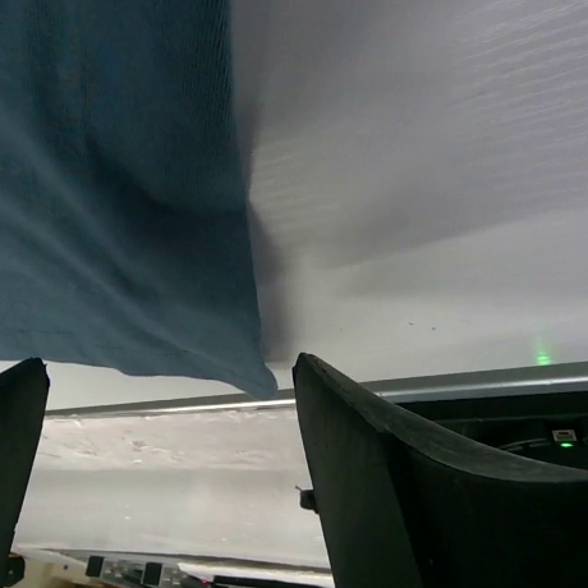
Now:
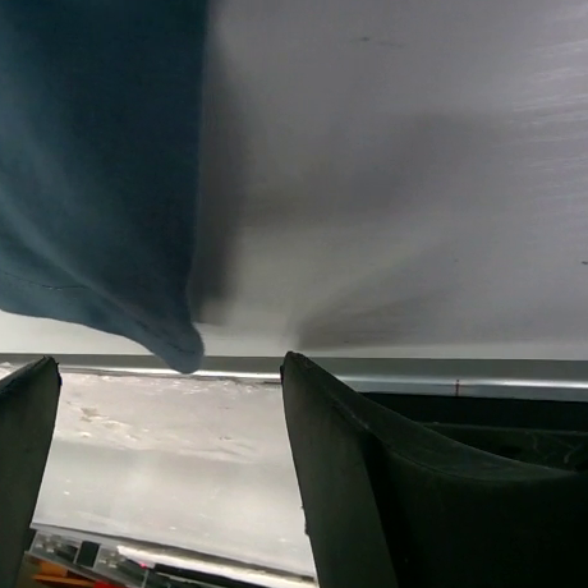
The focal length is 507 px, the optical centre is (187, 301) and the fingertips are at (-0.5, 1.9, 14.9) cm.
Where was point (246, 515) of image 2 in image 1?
[291, 521]
